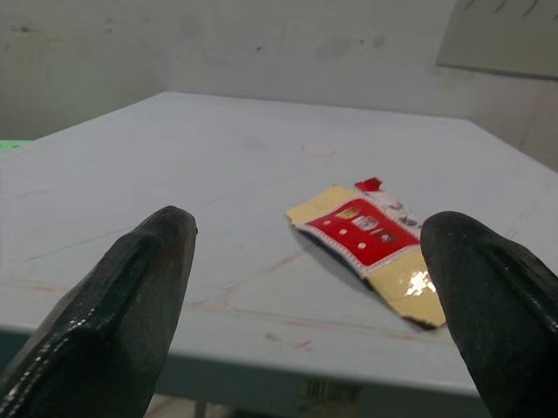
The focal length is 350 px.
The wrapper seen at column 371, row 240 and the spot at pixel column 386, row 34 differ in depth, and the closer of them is the wrapper seen at column 371, row 240.
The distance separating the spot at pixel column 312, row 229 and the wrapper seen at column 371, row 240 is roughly 2.0 inches.
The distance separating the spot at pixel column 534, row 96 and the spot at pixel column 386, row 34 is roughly 15.9 inches.
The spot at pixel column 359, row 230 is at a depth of 11.7 inches.
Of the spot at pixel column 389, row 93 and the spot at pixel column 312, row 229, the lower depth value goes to the spot at pixel column 312, row 229.
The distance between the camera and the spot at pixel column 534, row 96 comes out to 34.8 inches.
